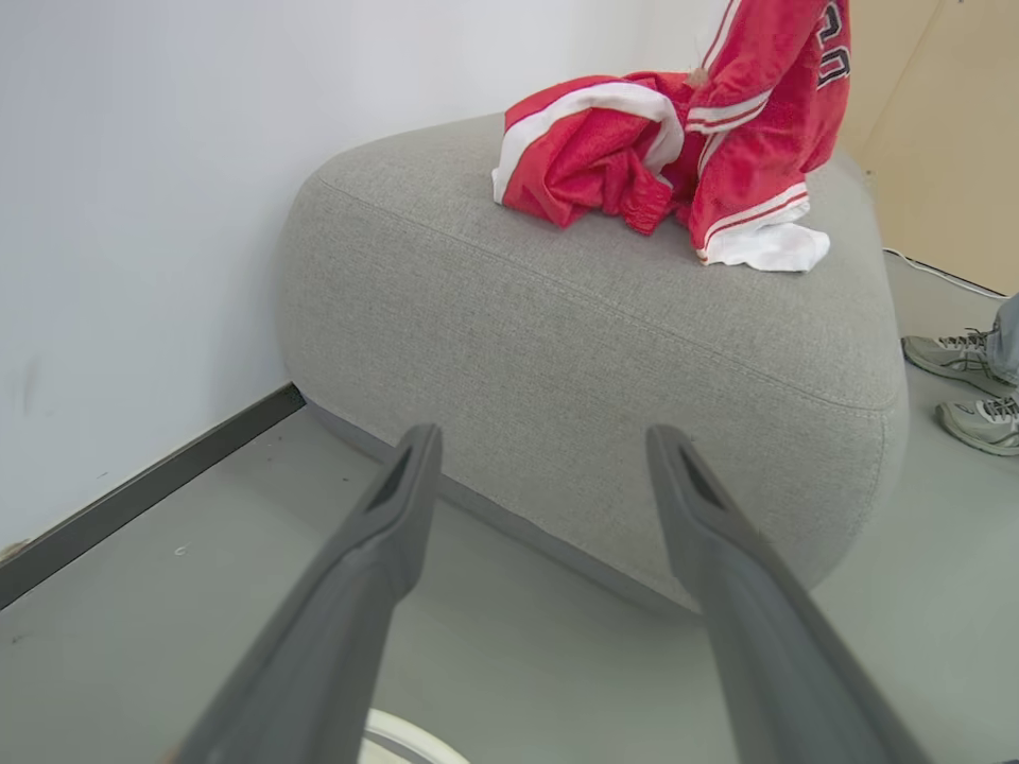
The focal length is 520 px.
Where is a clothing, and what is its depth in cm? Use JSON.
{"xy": [766, 127], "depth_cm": 33.3}
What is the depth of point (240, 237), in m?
0.467
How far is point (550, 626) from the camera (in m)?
0.497
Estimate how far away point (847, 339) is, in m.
0.365
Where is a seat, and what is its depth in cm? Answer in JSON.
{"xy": [565, 318], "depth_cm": 36.9}
